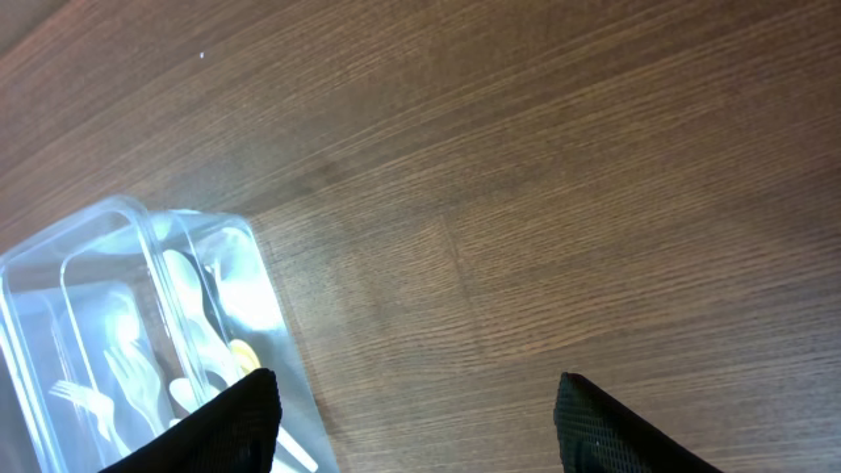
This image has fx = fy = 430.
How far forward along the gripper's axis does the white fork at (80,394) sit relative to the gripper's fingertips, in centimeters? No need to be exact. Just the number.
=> 21
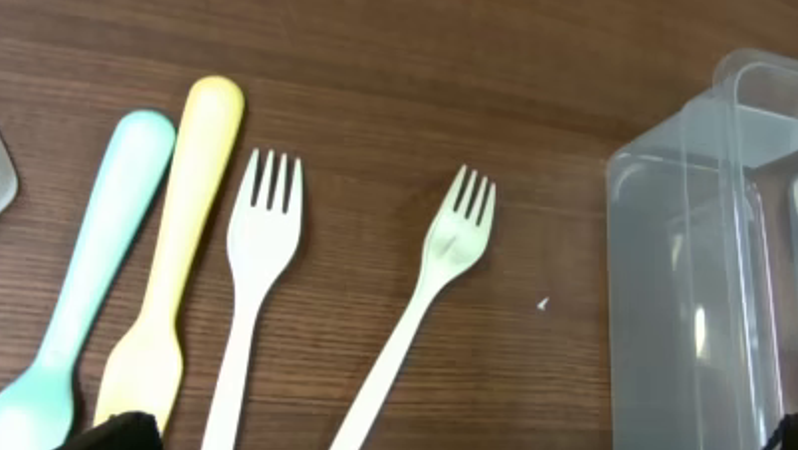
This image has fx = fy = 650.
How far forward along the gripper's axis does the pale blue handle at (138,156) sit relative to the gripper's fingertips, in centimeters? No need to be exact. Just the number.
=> 16
